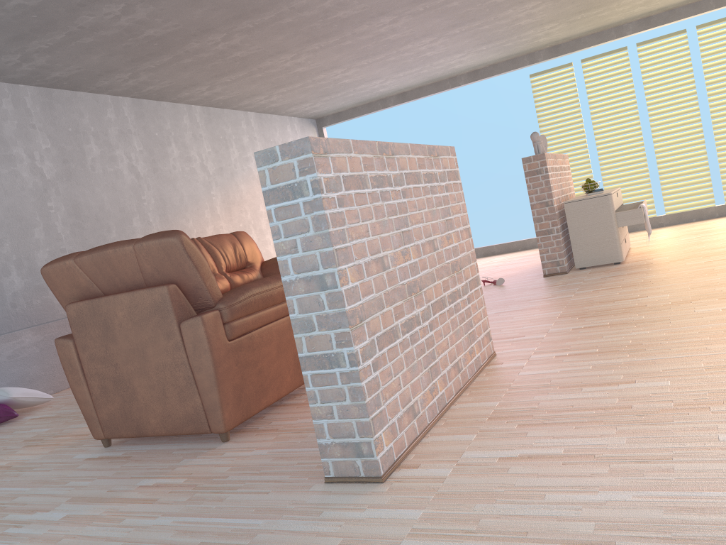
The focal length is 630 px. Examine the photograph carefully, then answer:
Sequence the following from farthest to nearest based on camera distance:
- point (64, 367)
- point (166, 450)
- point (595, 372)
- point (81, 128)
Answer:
1. point (81, 128)
2. point (64, 367)
3. point (166, 450)
4. point (595, 372)

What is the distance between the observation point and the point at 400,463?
6.63 ft

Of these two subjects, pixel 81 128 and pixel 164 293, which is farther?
pixel 81 128

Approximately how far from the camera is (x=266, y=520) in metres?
1.81

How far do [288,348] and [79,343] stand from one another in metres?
0.94

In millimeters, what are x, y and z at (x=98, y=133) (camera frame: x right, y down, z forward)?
(-2431, -1282, 5787)

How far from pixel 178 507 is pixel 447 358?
3.76 feet

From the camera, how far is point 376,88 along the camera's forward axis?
817 centimetres

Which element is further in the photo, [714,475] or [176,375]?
[176,375]

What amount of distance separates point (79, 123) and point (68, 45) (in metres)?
1.20

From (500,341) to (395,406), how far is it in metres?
1.51

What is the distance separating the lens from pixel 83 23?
13.8 feet

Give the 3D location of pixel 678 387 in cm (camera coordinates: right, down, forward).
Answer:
(109, 40, 218)

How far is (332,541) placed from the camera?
161 centimetres

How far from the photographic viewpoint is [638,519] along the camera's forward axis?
1416mm

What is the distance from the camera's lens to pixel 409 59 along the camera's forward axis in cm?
701

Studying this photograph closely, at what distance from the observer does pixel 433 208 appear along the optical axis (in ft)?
8.78

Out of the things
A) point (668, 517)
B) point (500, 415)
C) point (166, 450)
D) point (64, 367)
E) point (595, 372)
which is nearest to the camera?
point (668, 517)

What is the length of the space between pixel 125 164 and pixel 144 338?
386 cm

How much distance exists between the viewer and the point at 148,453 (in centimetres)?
273

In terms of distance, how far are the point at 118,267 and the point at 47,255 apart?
2.90 metres

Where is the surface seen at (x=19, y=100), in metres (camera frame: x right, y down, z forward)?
(-2.80, -1.40, 5.12)

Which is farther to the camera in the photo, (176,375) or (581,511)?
(176,375)
